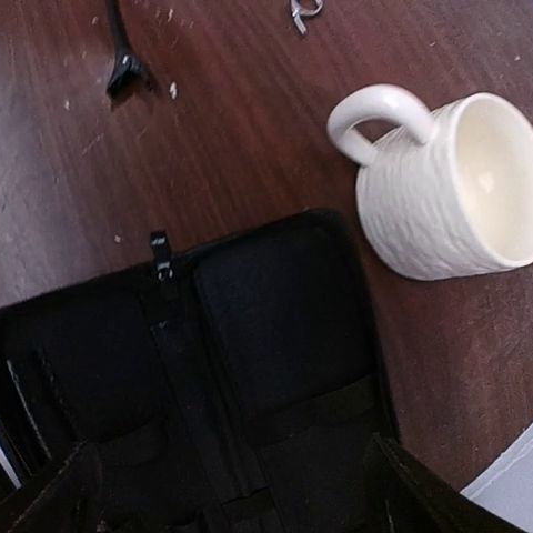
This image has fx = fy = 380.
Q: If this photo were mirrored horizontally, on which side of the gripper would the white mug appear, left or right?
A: left
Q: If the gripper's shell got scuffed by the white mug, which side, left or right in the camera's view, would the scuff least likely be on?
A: left
